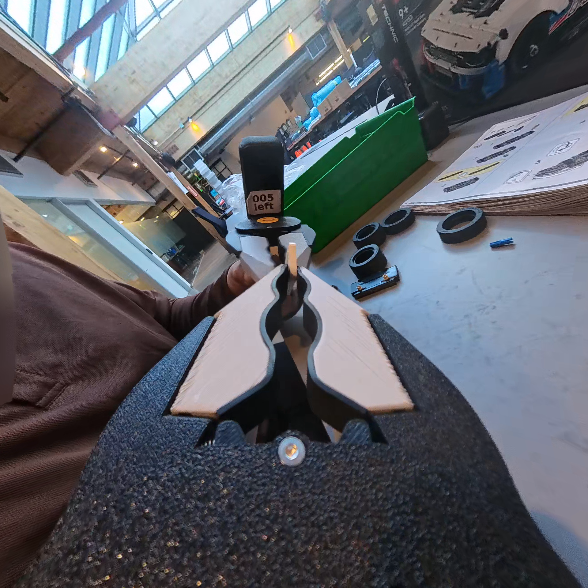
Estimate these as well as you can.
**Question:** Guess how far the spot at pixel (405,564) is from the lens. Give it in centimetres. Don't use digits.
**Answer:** Four centimetres.

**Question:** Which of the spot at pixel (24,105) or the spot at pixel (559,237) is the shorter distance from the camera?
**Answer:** The spot at pixel (559,237).

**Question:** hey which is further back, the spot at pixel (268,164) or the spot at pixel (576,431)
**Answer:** The spot at pixel (268,164).

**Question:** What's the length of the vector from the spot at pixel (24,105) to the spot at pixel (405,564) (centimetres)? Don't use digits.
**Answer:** Five hundred fifty-six centimetres.

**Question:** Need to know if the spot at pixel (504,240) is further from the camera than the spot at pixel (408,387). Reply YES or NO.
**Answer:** YES.

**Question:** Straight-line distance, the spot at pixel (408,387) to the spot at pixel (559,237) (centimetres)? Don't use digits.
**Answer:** Twenty-two centimetres.

